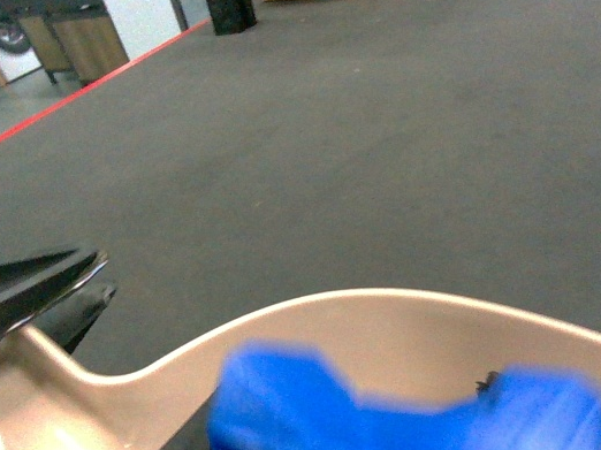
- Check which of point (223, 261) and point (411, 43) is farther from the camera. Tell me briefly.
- My answer is point (411, 43).
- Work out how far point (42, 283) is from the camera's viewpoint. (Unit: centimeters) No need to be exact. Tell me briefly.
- I'd estimate 17 centimetres.
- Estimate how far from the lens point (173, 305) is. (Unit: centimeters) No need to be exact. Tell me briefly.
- It's roughly 45 centimetres from the lens.
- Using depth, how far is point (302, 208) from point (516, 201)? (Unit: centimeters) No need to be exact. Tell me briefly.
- About 24 centimetres apart.
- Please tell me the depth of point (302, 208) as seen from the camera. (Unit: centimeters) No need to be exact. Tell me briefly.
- About 55 centimetres.
